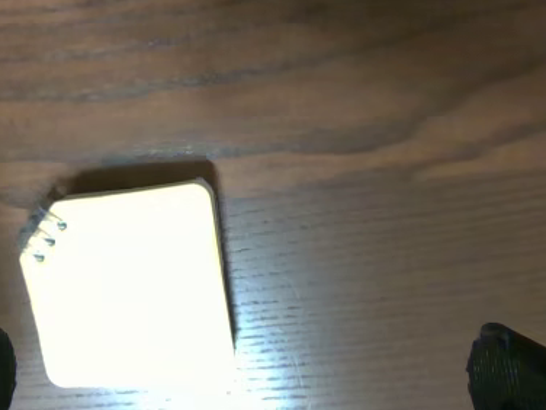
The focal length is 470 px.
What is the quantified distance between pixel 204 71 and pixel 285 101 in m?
0.034

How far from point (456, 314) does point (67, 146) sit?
6.93 inches

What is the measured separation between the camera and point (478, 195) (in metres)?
0.194

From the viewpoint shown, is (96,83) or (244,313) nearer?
(96,83)

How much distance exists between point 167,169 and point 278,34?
6.8 centimetres

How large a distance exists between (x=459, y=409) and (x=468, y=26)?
0.160 metres

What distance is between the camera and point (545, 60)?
183mm

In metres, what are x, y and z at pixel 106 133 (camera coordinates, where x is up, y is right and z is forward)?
(0.029, -0.067, 0.184)

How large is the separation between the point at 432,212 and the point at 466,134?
0.110 ft

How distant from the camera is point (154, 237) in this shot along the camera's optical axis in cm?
17.9

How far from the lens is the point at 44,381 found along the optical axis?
0.681 ft

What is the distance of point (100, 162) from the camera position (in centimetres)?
18.6

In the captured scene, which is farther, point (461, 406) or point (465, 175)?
point (461, 406)

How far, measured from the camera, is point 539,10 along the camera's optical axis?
179 mm

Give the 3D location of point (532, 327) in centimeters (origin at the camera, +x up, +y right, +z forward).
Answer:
(-5.1, 10.8, 20.7)

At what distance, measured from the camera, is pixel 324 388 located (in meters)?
0.212

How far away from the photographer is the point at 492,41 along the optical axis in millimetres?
181

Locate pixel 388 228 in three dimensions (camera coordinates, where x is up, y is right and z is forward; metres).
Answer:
(-0.010, 0.046, 0.196)

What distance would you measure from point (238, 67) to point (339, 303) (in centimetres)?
10.5

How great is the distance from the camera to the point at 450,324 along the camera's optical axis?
20.6cm
